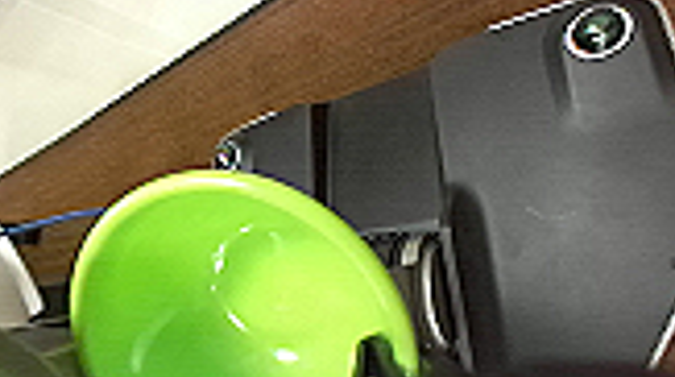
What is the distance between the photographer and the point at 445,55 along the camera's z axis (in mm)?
473

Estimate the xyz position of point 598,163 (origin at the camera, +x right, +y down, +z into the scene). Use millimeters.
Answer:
(258, -25, 372)

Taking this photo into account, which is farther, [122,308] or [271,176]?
[271,176]

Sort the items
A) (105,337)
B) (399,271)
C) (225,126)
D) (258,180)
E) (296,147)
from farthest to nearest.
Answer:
(225,126) → (296,147) → (399,271) → (105,337) → (258,180)

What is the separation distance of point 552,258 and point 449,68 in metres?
0.251

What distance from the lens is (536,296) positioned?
1.223 feet

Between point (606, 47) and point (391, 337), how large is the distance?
16.10 inches

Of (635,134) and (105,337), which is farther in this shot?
(635,134)

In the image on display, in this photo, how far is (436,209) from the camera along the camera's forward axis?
0.457 meters

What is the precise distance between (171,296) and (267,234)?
0.050 metres

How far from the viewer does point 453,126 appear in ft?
1.471

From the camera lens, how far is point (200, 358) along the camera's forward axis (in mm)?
158

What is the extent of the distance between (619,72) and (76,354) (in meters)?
0.475

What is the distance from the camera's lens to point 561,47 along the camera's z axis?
40.2 cm

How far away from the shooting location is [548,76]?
1.331 ft

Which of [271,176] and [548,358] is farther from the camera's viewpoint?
[271,176]

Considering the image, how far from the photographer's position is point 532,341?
36.6 cm

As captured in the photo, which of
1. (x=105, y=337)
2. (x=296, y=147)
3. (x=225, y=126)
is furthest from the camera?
(x=225, y=126)

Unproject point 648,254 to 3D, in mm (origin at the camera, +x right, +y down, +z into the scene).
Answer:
(280, 60, 340)

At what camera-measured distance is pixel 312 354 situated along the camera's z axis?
0.151 m

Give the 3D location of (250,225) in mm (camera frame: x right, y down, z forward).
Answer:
(-34, 15, 146)

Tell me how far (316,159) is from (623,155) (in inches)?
14.69
